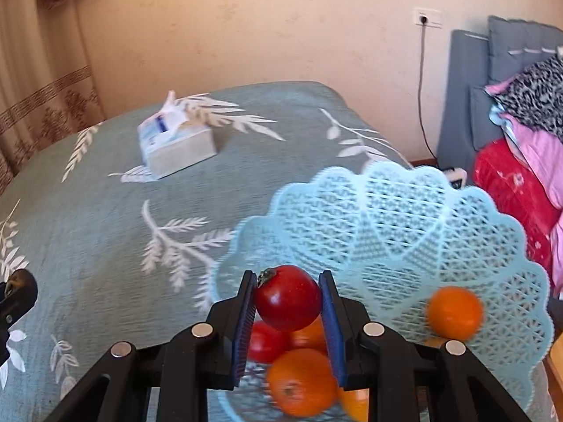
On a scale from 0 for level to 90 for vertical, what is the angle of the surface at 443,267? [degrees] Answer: 39
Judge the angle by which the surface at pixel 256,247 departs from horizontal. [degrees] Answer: 53
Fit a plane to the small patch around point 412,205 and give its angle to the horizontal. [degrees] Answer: 55
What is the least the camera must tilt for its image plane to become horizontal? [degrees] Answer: 45
